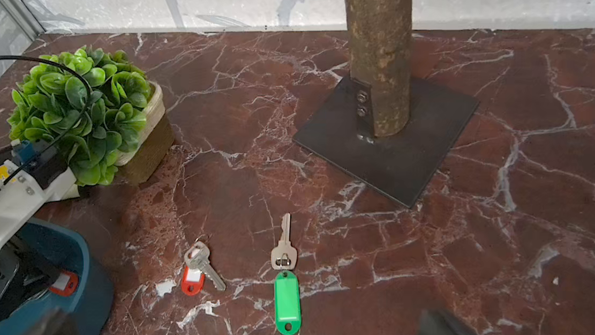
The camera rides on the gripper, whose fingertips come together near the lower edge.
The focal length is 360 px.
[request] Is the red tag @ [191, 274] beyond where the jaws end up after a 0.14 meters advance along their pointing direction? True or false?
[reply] True.
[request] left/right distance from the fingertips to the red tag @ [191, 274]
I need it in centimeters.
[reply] My estimate is 6 centimeters left.
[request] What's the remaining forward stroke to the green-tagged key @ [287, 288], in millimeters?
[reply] 161 millimeters along the approach axis.
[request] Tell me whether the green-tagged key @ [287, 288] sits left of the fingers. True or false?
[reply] False.
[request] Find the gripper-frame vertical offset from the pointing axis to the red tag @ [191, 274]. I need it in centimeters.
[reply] You'd move 20 centimeters down.
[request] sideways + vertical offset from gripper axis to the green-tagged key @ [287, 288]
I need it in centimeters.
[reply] Move 4 centimeters right and 18 centimeters down.
